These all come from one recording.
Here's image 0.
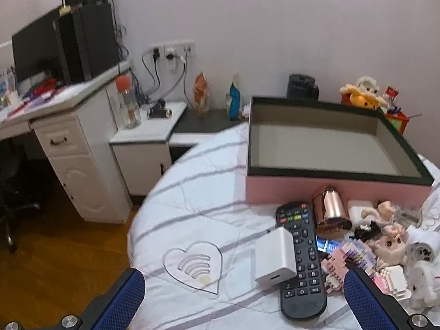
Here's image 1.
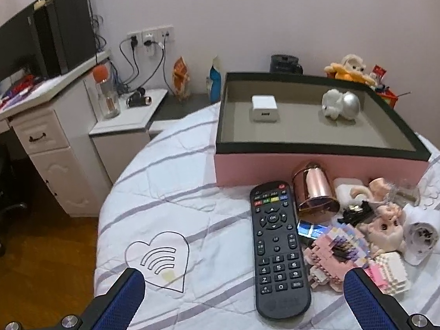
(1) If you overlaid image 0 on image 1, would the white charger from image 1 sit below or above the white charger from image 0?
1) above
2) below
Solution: 1)
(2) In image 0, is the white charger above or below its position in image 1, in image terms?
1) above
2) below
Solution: 2)
